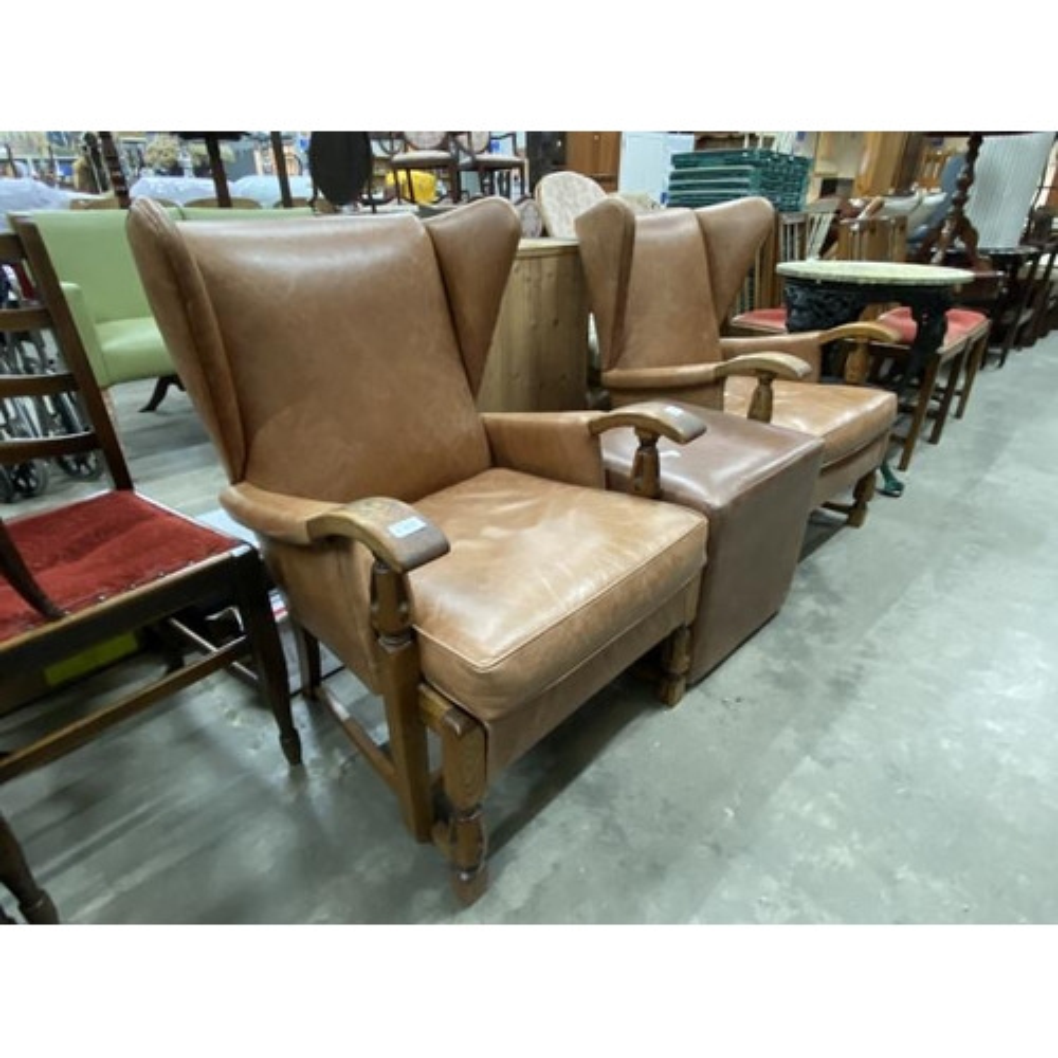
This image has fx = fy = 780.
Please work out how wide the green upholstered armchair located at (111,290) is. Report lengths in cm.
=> I'd say 68.8 cm.
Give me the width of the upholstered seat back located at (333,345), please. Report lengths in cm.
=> Around 57.4 cm, I'd say.
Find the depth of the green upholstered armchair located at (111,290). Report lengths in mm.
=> I'd estimate 2750 mm.
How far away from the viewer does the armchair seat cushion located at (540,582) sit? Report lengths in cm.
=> I'd say 119.1 cm.
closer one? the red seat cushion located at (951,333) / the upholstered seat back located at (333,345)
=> The upholstered seat back is in front.
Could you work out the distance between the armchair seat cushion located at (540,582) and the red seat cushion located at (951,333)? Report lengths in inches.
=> Roughly 86.1 in in a straight line.
